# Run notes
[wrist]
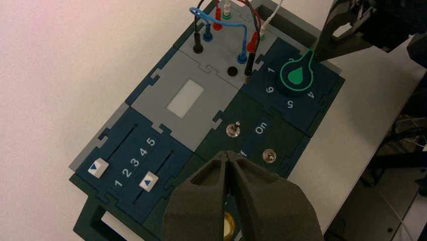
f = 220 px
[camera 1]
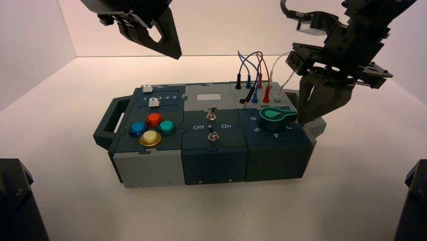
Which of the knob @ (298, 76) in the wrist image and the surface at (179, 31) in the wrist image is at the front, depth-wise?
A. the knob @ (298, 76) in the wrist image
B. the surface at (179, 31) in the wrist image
A
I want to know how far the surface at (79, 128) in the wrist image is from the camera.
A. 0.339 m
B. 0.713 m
A
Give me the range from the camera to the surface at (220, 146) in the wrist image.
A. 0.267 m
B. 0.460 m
A
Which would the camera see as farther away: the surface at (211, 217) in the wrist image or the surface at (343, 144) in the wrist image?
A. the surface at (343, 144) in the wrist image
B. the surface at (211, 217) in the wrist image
A
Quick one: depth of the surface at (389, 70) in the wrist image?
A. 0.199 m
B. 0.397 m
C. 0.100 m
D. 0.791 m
B
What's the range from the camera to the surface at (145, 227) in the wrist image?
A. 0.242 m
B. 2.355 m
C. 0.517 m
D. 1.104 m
A
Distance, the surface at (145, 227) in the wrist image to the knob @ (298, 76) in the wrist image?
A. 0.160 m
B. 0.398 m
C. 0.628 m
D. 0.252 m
D
